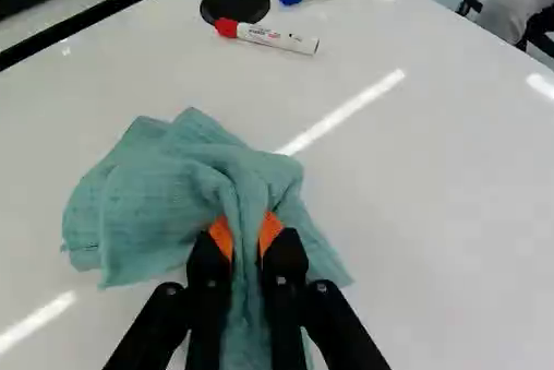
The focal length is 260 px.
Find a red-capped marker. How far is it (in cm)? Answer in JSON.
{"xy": [230, 28], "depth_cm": 29.8}
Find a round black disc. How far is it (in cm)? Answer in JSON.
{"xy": [244, 3], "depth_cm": 33.0}
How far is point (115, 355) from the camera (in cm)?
9.5
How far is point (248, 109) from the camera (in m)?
0.261
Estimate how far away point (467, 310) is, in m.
0.177
